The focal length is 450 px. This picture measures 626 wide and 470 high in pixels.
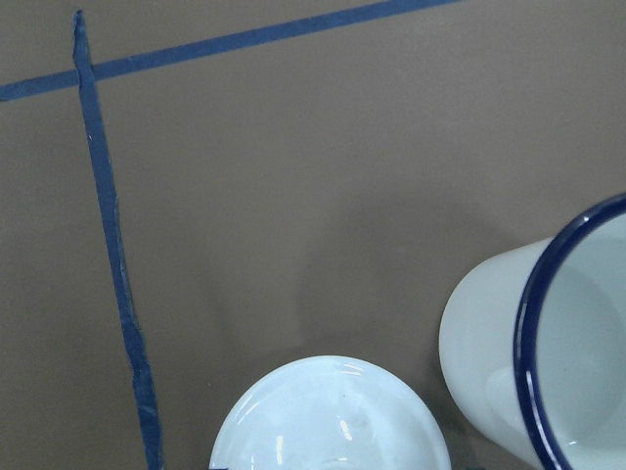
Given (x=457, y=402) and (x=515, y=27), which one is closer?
(x=457, y=402)

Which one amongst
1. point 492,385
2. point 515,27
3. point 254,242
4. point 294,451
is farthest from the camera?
point 515,27

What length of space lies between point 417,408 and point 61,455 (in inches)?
6.64

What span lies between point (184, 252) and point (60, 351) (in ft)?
0.249

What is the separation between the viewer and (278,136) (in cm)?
24.4

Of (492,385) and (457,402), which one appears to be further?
(457,402)

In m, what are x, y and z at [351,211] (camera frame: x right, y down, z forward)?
(0.020, -0.013, 0.238)

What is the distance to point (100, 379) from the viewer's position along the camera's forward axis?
220 mm

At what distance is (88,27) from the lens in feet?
0.827

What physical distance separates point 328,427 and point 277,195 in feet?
0.382

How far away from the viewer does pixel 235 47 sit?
0.827 ft

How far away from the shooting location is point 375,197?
24.0 cm

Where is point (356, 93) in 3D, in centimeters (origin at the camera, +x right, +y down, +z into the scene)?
(2.4, -7.9, 25.0)

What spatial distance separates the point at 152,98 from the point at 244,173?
0.216ft

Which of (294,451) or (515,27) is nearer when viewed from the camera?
(294,451)

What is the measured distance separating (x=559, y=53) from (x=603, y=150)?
0.199 ft

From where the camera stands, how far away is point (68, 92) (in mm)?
245

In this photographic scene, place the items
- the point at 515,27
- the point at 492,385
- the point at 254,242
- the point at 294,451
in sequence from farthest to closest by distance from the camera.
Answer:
the point at 515,27 → the point at 254,242 → the point at 294,451 → the point at 492,385

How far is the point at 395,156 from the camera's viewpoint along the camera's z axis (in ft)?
0.801

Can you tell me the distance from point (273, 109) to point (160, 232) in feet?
0.291

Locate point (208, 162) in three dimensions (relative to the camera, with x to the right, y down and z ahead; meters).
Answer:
(-0.055, -0.040, 0.240)

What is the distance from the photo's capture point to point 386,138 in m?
0.246

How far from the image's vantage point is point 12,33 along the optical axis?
0.821ft
